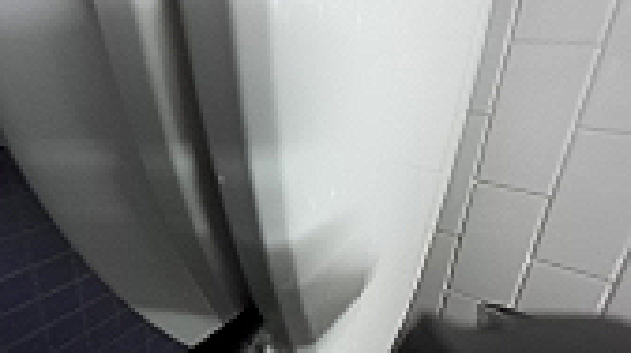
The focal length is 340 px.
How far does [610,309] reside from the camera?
0.38 metres

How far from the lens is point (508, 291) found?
42.9 centimetres

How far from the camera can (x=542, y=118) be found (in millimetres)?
374

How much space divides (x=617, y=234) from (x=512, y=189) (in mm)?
109

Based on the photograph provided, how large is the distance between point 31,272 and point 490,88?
0.63m

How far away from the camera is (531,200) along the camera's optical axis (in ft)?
1.30

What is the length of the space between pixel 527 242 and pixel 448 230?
91 millimetres

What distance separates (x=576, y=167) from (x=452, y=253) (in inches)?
6.87

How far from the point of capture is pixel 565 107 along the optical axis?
14.21 inches

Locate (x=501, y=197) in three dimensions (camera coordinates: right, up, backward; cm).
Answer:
(23.3, -1.4, -41.1)

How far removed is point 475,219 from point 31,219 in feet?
1.89

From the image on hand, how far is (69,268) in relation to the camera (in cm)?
48.8

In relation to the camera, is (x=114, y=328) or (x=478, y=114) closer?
(x=478, y=114)

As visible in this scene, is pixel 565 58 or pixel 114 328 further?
pixel 114 328

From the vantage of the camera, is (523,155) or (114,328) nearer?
(523,155)

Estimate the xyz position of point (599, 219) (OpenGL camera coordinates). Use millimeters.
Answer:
(315, -37, -366)

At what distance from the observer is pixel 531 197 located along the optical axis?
39.5cm

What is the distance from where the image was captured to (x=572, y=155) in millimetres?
366

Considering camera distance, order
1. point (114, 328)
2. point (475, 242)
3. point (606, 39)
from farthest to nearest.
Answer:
1. point (114, 328)
2. point (475, 242)
3. point (606, 39)

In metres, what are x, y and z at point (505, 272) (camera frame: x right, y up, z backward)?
(0.247, -0.110, -0.427)

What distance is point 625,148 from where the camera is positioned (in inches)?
13.46

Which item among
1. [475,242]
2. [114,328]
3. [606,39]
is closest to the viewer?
[606,39]

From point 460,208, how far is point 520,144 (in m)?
0.10
